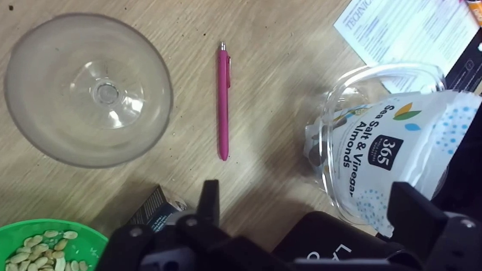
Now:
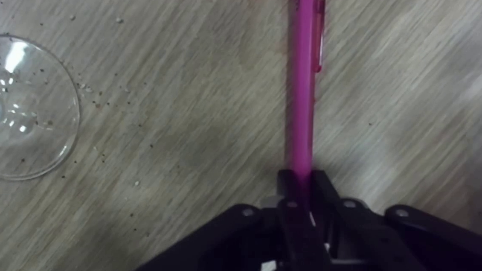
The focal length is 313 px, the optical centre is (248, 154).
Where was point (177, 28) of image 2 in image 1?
[196, 65]
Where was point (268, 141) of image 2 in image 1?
[232, 116]
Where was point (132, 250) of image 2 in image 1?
[169, 165]
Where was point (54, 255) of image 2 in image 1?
[130, 169]
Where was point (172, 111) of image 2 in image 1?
[191, 101]
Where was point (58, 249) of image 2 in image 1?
[132, 166]
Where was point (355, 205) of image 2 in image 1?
on the gripper
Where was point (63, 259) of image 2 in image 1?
[135, 171]
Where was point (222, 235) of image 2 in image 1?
on the gripper
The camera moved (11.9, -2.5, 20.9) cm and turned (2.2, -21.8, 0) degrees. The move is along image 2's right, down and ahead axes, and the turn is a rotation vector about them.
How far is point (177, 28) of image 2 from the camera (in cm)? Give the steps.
In image 1: (196, 65)
Lens distortion: small
Corrected for the turn = (196, 65) rotated by (-2.2, 21.8, 0) degrees = (317, 77)
Shift in x = 317 − 177 = 140 px
Pixels from centre = 317 − 248 = 69 px
Depth = (focal length × move right − pixels from centre × move ahead) / shift = (313 × 11.9 − 69 × 20.9) / 140 = (3724.7 − 1442.1) / 140 = 2282.6 / 140 = 16.3 cm
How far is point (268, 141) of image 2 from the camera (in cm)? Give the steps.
In image 1: (232, 116)
Lens distortion: small
Corrected for the turn = (232, 116) rotated by (-2.2, 21.8, 0) degrees = (355, 127)
Shift in x = 355 − 268 = 87 px
Pixels from centre = 355 − 248 = 107 px
Depth = (focal length × move right − pixels from centre × move ahead) / shift = (313 × 11.9 − 107 × 20.9) / 87 = (3724.7 − 2236.3) / 87 = 1488.4 / 87 = 17.1 cm
